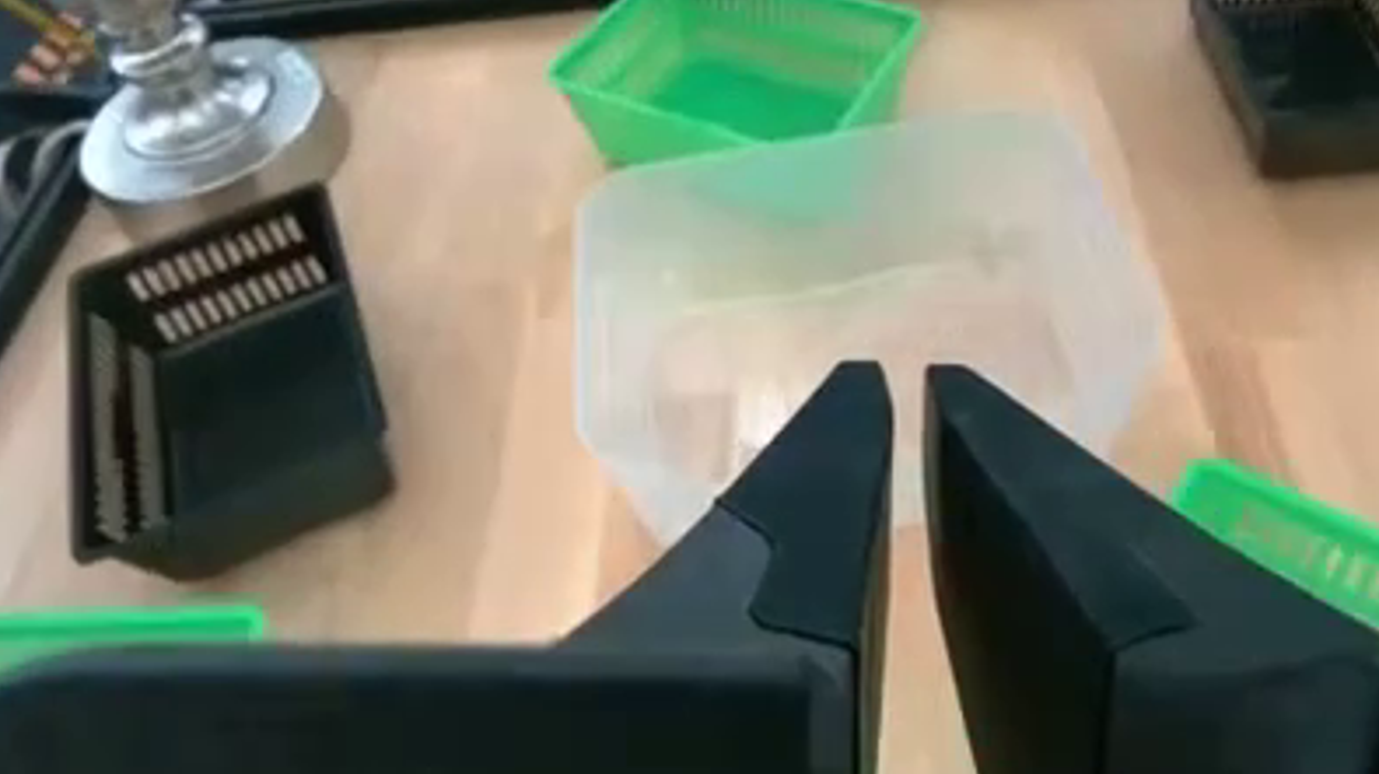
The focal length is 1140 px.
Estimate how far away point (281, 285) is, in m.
0.526
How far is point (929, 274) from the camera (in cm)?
50.9
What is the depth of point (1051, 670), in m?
0.070
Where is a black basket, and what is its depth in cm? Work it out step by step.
Pixel: (229, 453)
Opposite edges: (70, 434), (364, 353)
Apparent size = sqrt((364 - 70)**2 + (434 - 353)**2) = 305 px
Real size ~ 11.8 cm
Distance from the camera = focal length * real size / apparent size = 1140 * 11.8 / 305 = 44.1 cm
